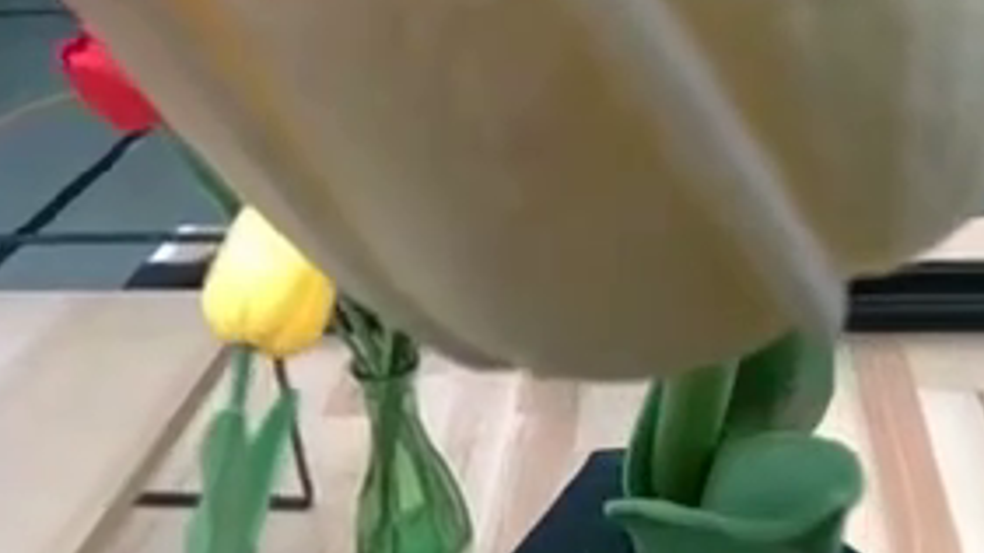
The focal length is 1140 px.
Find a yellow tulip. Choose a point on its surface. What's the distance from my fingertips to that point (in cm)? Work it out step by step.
Where the fingertips would meet: pixel (672, 506), depth ≈ 11.0 cm
Yellow tulip: pixel (267, 295), depth ≈ 29.6 cm
Ahead = object depth - fingertip depth = 29.6 - 11.0 = 18.6 cm
Right of the fingertips ≈ -8.8 cm
Down from the fingertips ≈ -2.2 cm
Straight-line distance = sqrt(ahead^2 + right^2 + down^2) = sqrt(18.6^2 + (-8.8)^2 + (-2.2)^2) = 20.7 cm
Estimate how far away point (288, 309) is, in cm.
29.9
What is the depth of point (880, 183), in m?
0.071
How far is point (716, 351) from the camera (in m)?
0.075
